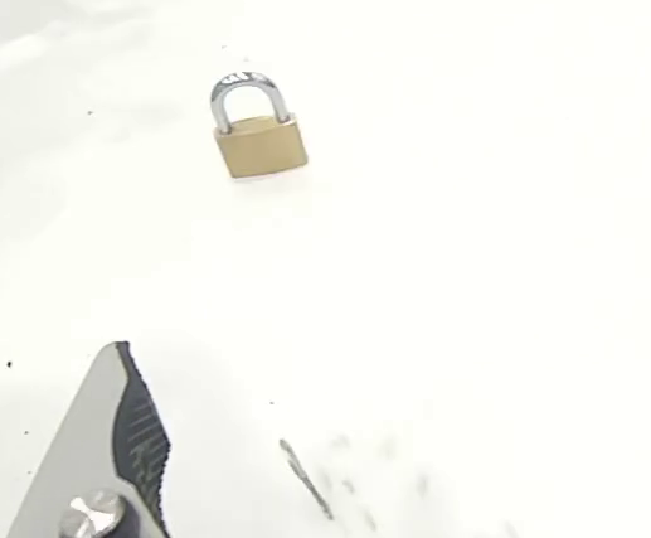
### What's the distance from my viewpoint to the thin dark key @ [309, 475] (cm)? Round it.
25 centimeters

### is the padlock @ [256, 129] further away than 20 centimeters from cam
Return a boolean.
true

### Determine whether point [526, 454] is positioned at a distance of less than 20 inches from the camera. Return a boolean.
true

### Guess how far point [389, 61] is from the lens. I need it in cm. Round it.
40 centimeters

